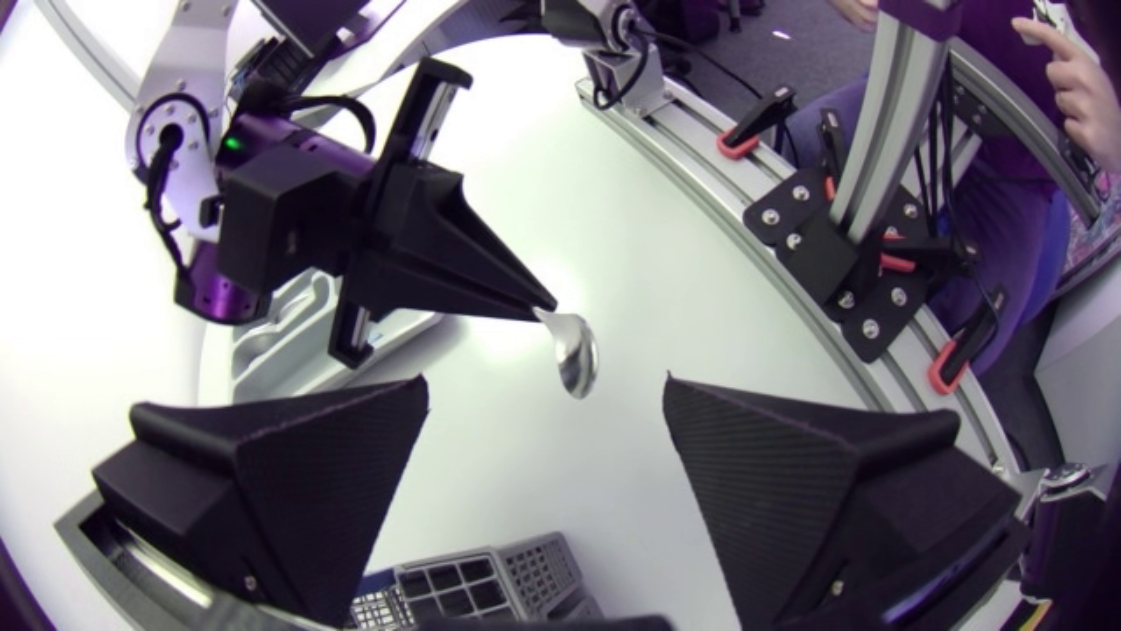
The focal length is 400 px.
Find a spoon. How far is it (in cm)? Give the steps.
Position in the image: (575, 356)
Edges: (560, 314), (590, 391)
Span in the image = √((590 − 560)² + (391 − 314)²) = 83 px
True span ≈ 3.3 cm
Distance = focal length × true span ÷ span in the image = 400 × 3.3 ÷ 83 = 15.9 cm
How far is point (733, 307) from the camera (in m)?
0.305
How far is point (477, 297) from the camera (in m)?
0.169
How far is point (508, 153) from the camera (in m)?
0.483
